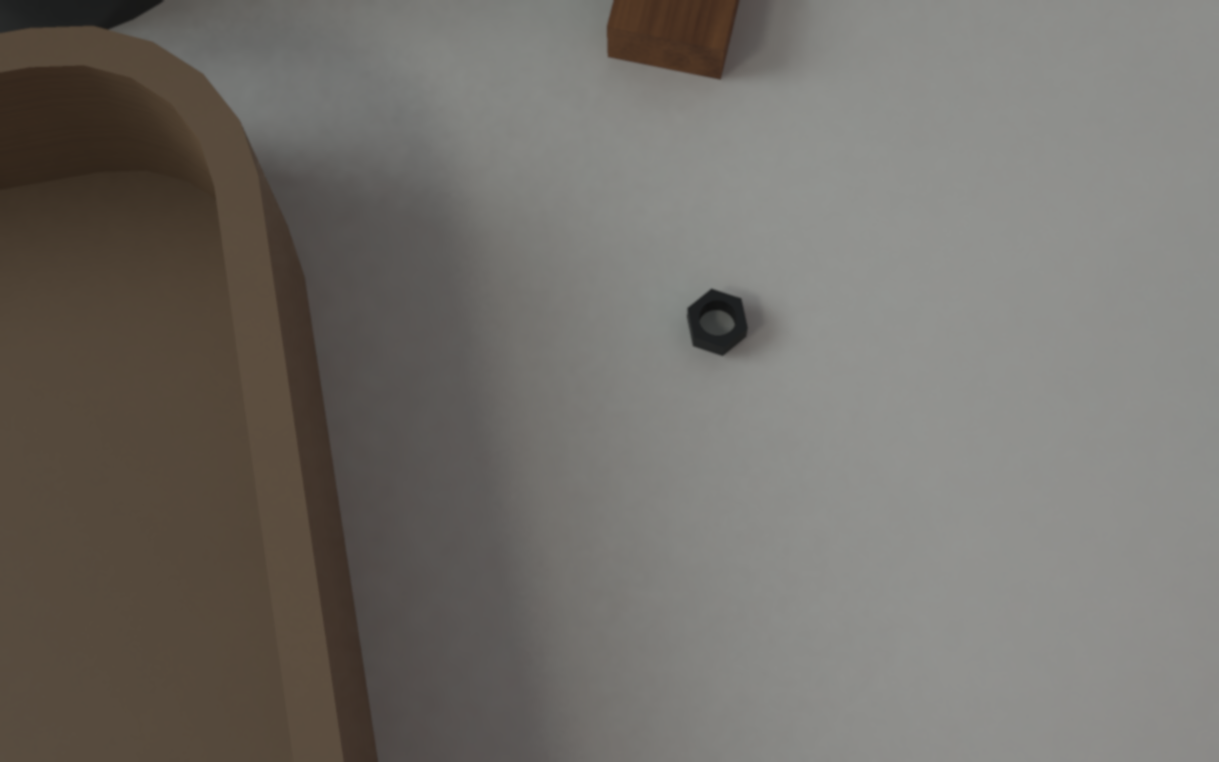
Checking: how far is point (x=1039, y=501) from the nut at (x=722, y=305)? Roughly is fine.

0.06 m

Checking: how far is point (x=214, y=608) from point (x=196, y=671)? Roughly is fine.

0.01 m

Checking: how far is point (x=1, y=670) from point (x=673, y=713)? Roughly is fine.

0.11 m

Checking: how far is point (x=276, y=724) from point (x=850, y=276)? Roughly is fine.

0.13 m

